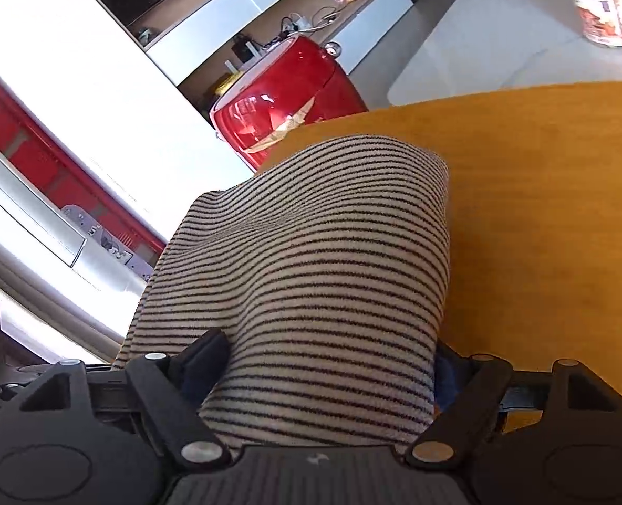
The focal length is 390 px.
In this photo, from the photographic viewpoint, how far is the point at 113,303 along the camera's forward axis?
120.6cm

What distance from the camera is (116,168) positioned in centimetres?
133.5

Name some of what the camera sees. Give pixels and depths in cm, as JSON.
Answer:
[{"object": "red glossy case", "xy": [287, 98], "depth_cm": 59.5}, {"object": "white table", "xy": [496, 20], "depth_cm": 57.3}]

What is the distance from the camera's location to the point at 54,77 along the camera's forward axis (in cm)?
110.0

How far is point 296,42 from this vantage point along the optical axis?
604 mm

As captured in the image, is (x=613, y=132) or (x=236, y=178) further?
(x=236, y=178)

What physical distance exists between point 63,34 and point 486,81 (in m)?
1.404

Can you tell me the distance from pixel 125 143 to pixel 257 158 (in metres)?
0.937

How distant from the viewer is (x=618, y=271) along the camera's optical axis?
0.419 feet

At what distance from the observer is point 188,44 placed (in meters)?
1.389

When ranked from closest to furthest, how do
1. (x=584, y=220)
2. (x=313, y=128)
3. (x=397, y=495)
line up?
(x=397, y=495)
(x=584, y=220)
(x=313, y=128)

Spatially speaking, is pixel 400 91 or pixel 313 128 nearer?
pixel 313 128

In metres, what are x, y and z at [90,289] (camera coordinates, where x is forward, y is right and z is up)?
(1.144, -0.722, -0.123)

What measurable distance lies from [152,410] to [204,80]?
1.908 metres

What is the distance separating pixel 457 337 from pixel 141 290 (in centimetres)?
134.3

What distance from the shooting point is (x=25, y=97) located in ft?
3.478

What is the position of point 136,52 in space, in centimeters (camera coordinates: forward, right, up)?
(123.9, -66.2, 75.1)

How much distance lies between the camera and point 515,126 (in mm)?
216
